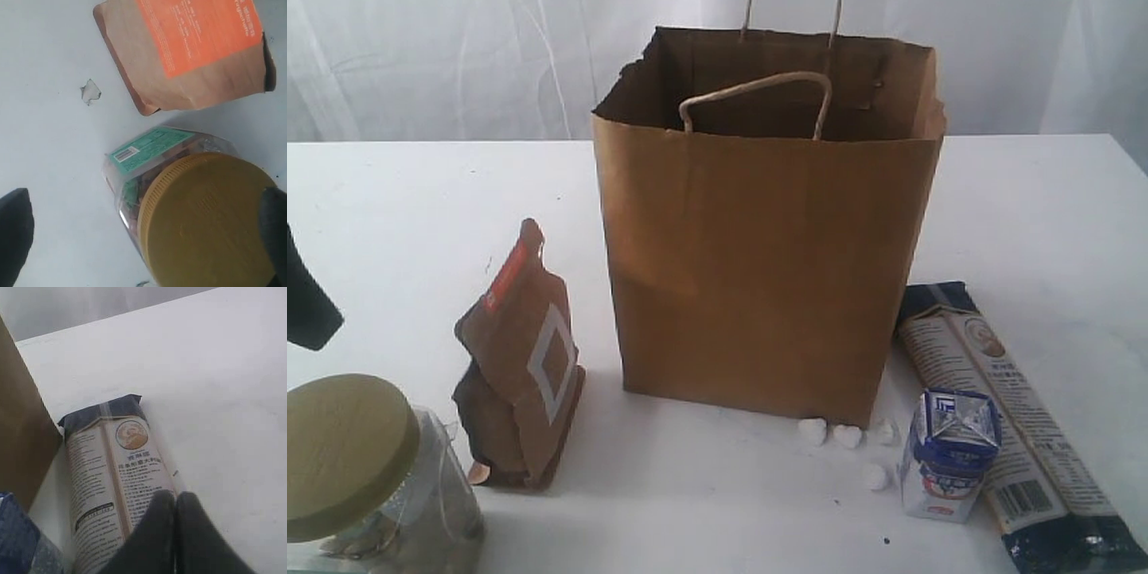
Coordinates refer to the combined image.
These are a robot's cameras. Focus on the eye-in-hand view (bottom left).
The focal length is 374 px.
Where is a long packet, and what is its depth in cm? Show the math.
Position in the image: (101, 501)
Endpoints: (72, 493), (172, 484)
Size in pixels = sqrt((172 - 72)**2 + (493 - 484)**2) = 100 px
Physical size ~ 8.9 cm
Depth = focal length * physical size / size in pixels = 374 * 8.9 / 100 = 33.3 cm
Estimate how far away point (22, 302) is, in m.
0.742
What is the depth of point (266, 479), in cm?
32.0
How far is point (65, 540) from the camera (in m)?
0.318
